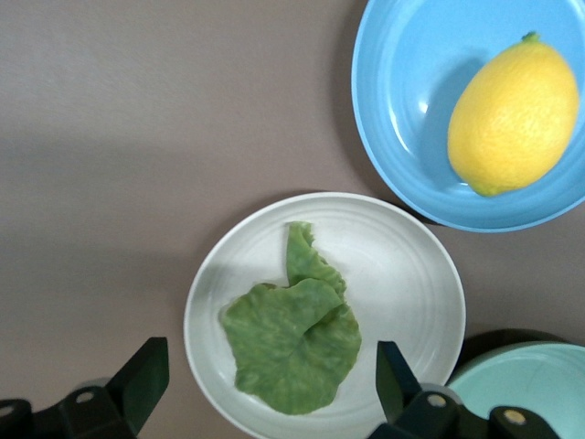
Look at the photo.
<question>What depth does the camera see pixel <316, 179> at in cm?</question>
<answer>25.1 centimeters</answer>
<question>Tell me the distance from the viewpoint to the beige plate seen at <406, 265>. (Unit: cm)</question>
<answer>25.8 centimeters</answer>
<question>Need depth of the lettuce seen at <292, 344> from the camera. (Unit: cm)</question>
<answer>25.4 centimeters</answer>
<question>Determine the distance from the beige plate seen at <406, 265> to the lettuce seen at <292, 344>. (Unit: cm)</question>
<answer>10.0 centimeters</answer>
<question>Compute the depth of pixel <186, 233> in camera coordinates. (Unit: cm)</question>
<answer>25.5 centimeters</answer>
<question>camera to pixel <438, 318> distance pls
(Unit: cm)</question>
<answer>26.0 centimeters</answer>
